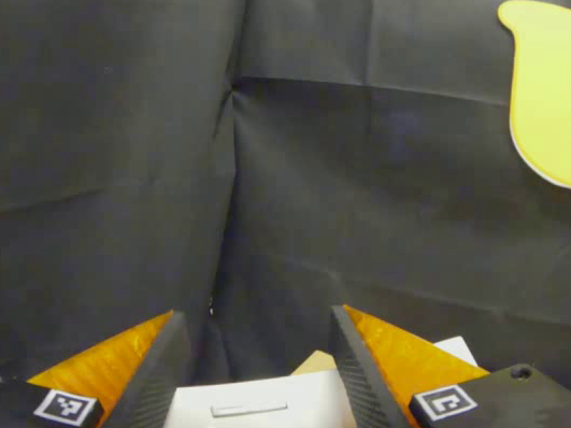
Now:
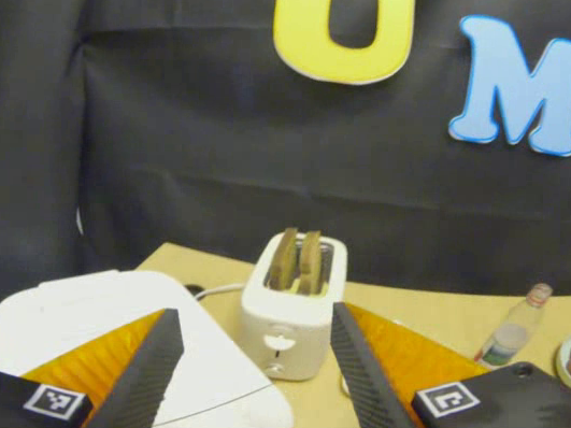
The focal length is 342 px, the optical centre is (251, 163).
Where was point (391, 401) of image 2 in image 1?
on the gripper
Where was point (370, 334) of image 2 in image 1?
on the gripper
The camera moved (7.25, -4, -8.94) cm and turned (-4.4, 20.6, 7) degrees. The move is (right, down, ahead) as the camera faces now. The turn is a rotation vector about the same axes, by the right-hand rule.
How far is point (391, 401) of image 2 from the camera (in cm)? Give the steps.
In image 1: it moves with the camera, so can't triangulate
Estimated depth ≈ 6.6 cm
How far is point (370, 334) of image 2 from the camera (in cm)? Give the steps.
In image 1: it moves with the camera, so can't triangulate
Estimated depth ≈ 11.0 cm
